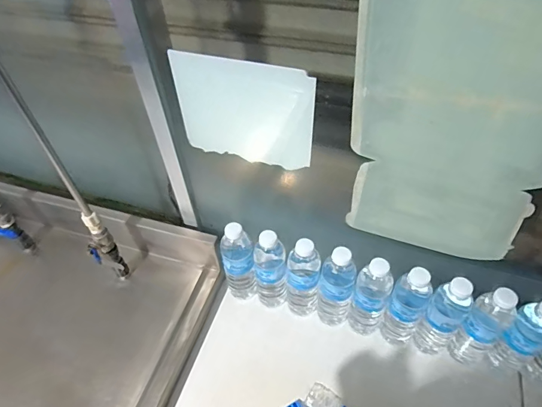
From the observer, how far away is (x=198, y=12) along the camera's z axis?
28.06 inches

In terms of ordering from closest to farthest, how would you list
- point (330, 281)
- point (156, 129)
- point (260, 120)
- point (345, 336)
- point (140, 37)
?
point (140, 37)
point (260, 120)
point (156, 129)
point (330, 281)
point (345, 336)

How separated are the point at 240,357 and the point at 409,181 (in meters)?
0.451

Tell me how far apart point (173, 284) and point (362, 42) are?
1.929ft

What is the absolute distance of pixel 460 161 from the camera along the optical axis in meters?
0.485

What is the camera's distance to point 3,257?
85.3cm

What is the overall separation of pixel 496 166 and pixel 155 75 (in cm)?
45.7

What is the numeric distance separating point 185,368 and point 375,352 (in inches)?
13.85

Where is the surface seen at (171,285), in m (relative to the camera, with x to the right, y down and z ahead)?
(-0.202, 0.167, 0.796)

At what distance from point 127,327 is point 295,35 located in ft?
2.082

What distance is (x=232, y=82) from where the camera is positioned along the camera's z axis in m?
0.518

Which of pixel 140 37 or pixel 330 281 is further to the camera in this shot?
pixel 330 281

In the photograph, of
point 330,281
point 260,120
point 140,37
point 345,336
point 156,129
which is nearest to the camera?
point 140,37

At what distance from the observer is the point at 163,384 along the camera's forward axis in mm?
666

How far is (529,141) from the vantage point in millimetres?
436

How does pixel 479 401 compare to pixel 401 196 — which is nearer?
pixel 401 196

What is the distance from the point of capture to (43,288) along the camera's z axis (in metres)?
0.814

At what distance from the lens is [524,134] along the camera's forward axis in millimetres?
433

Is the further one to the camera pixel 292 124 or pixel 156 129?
pixel 156 129

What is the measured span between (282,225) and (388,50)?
0.368 meters

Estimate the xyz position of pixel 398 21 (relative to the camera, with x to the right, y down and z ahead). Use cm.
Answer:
(13.0, -18.5, 39.7)

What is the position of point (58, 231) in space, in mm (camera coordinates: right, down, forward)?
(-477, 64, 874)

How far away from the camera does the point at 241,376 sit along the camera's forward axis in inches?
27.98
